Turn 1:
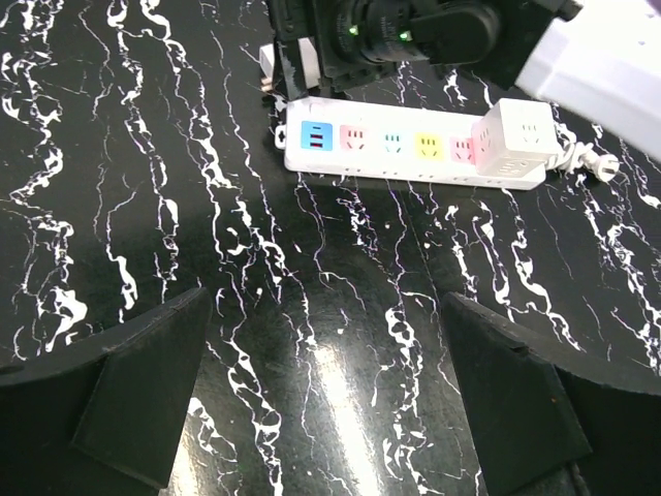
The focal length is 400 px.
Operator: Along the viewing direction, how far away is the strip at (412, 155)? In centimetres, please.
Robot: 43.9 centimeters or so.
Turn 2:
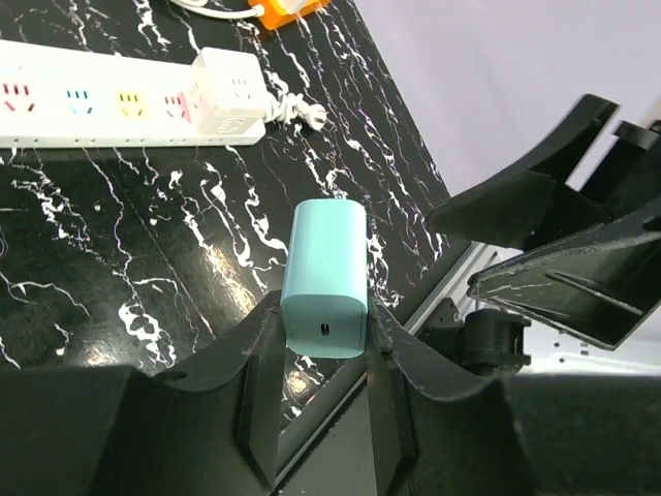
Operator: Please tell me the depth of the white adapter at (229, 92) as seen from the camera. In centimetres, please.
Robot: 37.2 centimeters from the camera.
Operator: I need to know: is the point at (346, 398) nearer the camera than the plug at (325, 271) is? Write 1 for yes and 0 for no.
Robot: 0
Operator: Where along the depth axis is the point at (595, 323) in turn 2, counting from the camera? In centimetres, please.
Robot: Around 20.1 centimeters.
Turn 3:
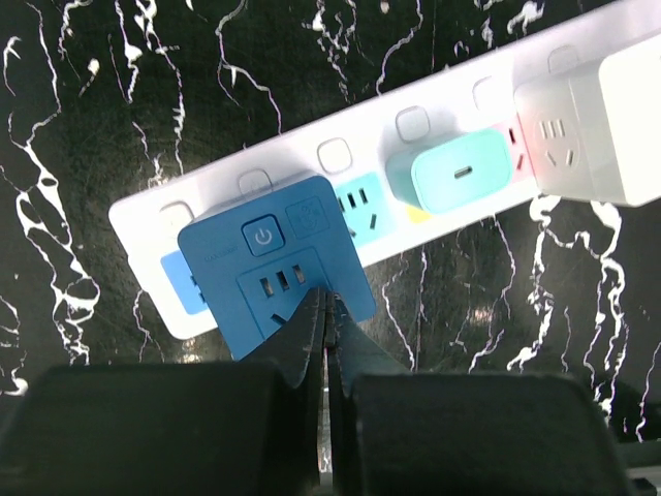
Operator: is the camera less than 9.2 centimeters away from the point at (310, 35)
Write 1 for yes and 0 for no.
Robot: 0
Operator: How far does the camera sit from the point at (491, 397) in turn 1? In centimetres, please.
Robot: About 10.9 centimeters from the camera.
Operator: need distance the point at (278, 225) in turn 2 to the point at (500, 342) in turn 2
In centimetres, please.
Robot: My estimate is 30.7 centimeters.
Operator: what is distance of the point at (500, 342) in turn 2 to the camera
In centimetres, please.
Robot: Roughly 49.4 centimeters.
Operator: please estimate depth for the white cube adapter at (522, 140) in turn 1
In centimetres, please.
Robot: That's 39.8 centimeters.
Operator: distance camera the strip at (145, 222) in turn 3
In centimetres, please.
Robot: It's roughly 19.1 centimeters from the lens.
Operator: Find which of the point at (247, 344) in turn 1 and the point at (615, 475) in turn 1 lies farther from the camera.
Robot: Probably the point at (247, 344) in turn 1.
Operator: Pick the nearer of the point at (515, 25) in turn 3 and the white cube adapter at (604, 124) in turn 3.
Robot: The white cube adapter at (604, 124) in turn 3 is nearer the lens.
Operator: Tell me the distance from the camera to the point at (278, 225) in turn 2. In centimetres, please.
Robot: Roughly 48.4 centimeters.
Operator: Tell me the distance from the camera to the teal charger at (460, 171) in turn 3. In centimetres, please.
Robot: Approximately 16.2 centimeters.
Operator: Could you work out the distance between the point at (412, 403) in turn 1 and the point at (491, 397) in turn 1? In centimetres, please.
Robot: About 31.5 centimeters apart.
